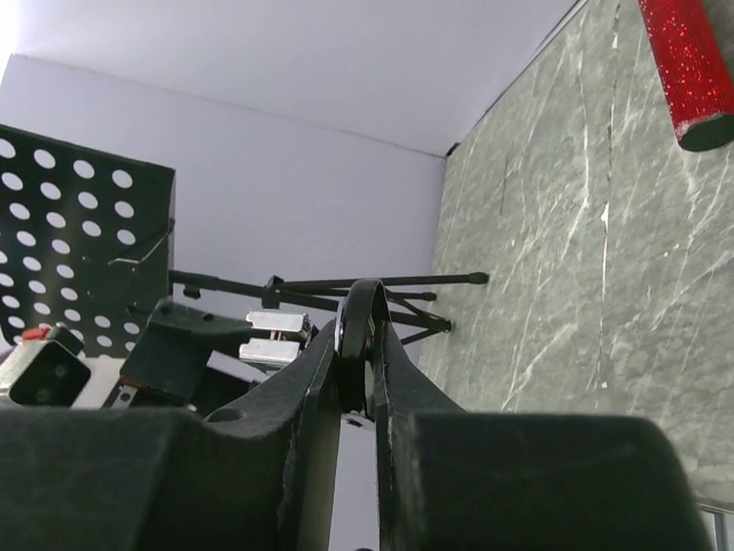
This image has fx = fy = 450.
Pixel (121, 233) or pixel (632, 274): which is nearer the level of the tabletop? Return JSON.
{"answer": "pixel (632, 274)"}
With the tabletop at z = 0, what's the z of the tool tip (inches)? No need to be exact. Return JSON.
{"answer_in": 10}
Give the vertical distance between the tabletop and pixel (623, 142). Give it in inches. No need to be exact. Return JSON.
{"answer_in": 0}
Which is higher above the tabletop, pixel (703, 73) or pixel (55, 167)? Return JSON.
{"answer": "pixel (55, 167)"}
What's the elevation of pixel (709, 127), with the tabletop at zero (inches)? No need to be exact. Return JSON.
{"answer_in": 1}
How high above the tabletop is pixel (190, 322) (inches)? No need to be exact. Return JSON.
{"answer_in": 13}
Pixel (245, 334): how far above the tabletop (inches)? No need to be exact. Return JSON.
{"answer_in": 12}
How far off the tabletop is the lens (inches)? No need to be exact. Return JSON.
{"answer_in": 11}
